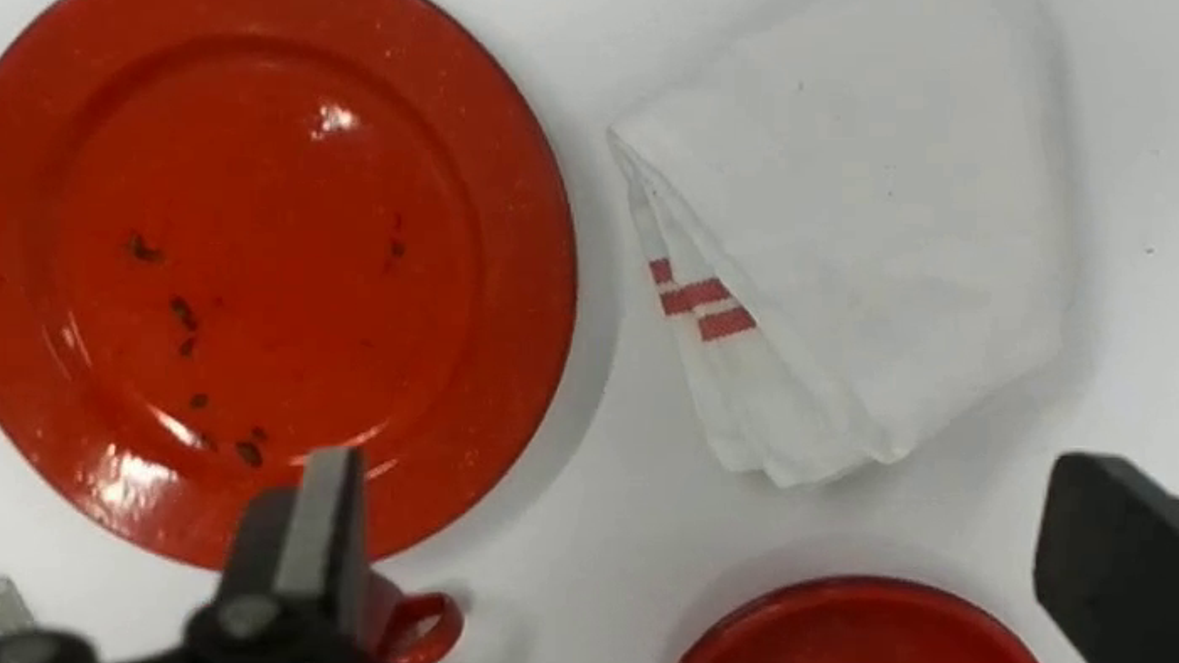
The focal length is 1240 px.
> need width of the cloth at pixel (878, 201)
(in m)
Around 0.169 meters.
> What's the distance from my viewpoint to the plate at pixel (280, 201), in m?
Around 0.511 meters.
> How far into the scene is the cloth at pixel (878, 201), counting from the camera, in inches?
Around 19.4 inches.
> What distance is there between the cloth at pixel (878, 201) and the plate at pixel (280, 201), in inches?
Around 9.5 inches.
